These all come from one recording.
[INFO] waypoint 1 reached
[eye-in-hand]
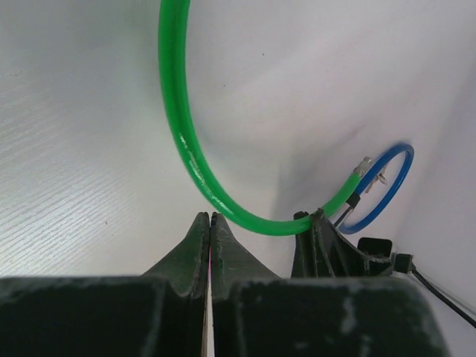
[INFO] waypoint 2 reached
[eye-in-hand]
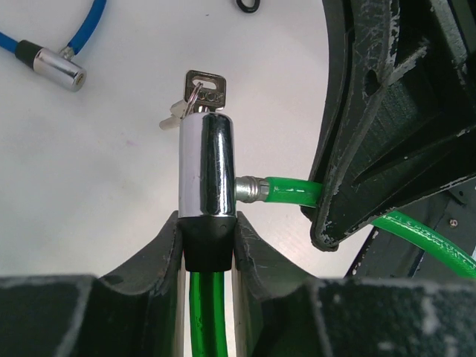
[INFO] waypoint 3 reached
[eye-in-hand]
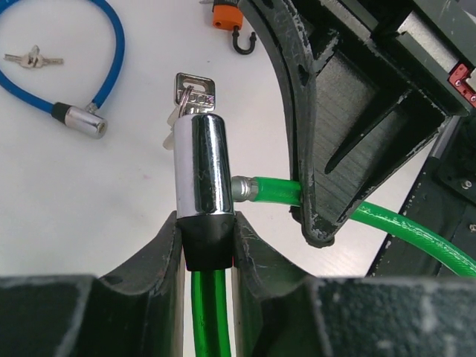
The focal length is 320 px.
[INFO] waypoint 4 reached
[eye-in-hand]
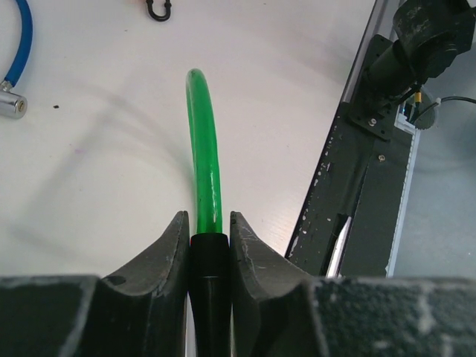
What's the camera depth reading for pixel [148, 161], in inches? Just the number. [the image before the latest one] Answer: 14.3
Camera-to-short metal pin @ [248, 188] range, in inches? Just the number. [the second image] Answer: 5.4
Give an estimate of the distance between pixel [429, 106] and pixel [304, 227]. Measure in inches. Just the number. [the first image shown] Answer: 14.4
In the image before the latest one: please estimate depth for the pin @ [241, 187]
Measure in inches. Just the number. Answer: 5.3
